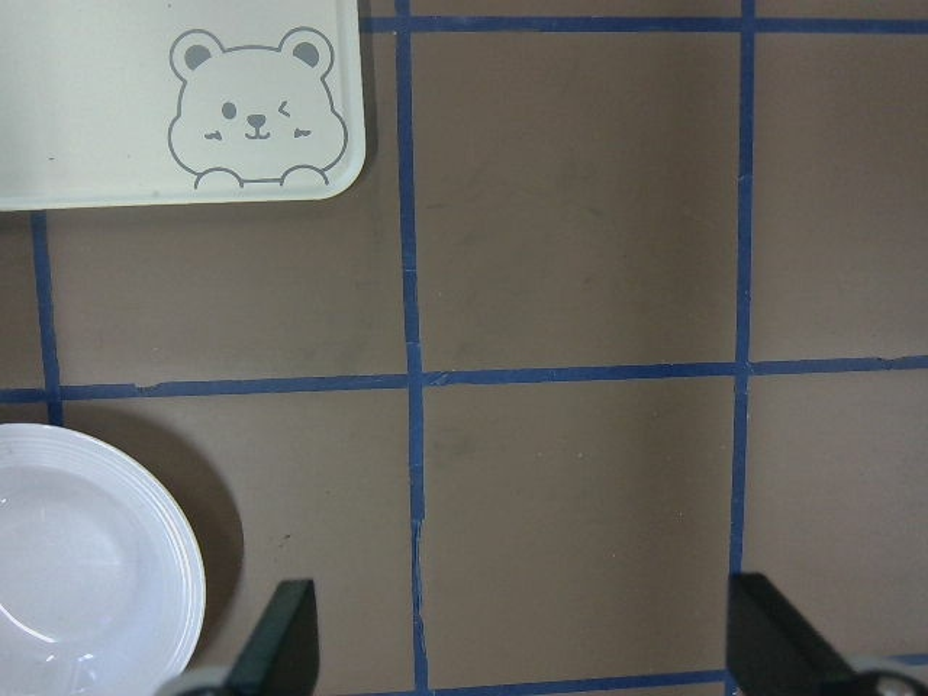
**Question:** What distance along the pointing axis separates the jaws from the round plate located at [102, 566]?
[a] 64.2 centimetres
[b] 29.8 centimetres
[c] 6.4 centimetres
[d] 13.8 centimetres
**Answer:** [b]

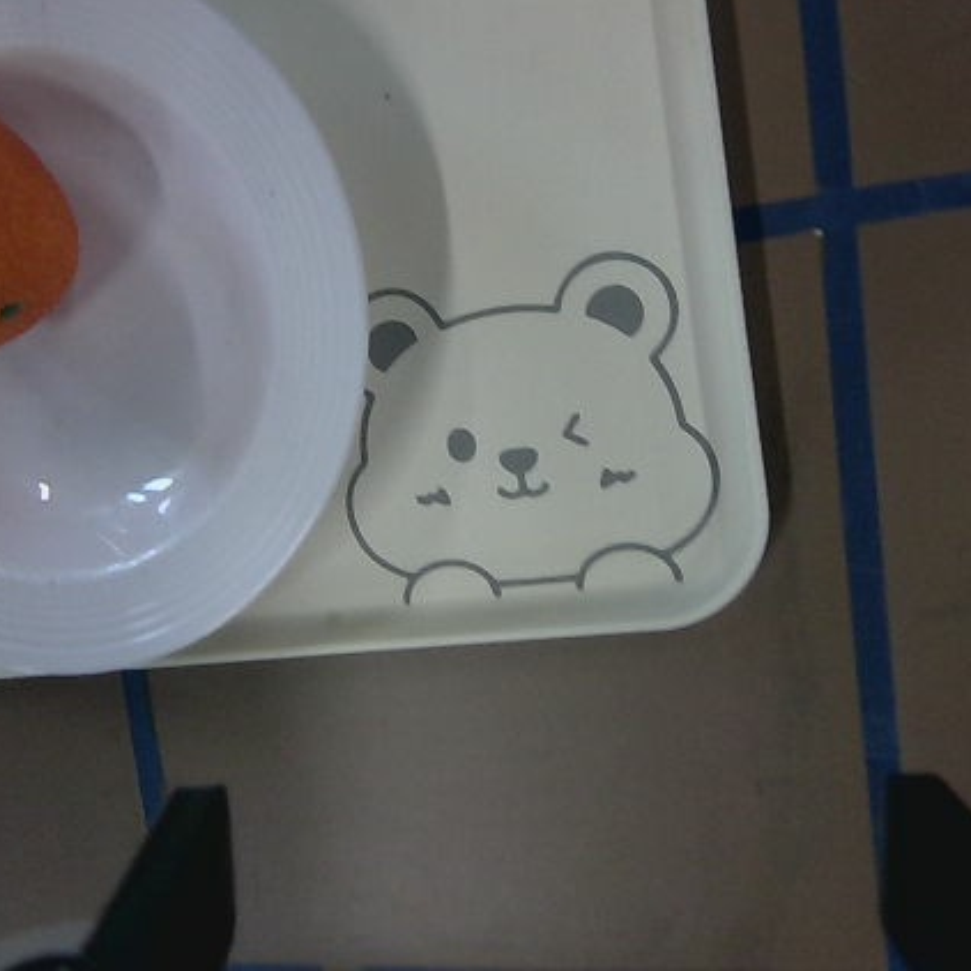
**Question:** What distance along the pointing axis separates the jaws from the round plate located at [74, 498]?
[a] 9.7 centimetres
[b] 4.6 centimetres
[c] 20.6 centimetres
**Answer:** [c]

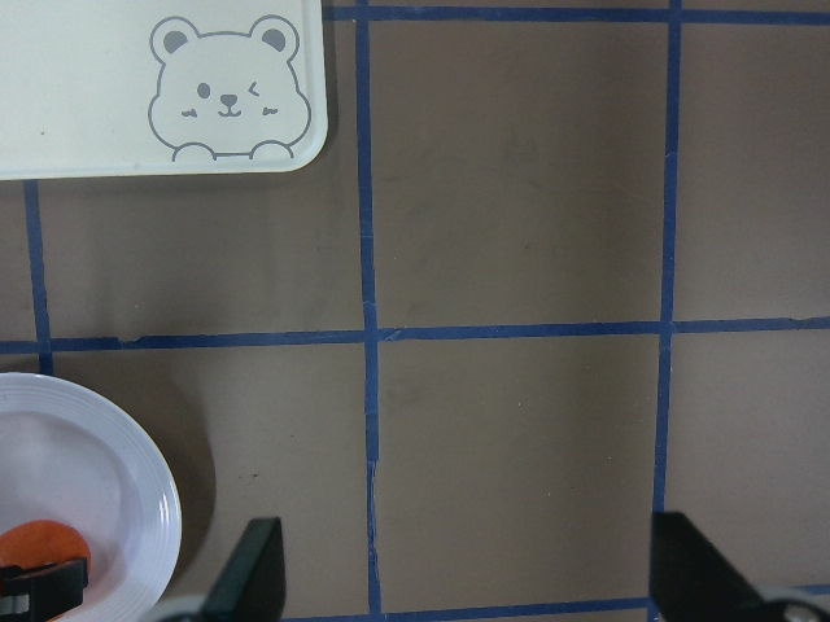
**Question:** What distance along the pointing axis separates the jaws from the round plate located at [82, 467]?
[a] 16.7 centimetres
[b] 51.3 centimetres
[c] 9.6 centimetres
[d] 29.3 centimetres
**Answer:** [d]

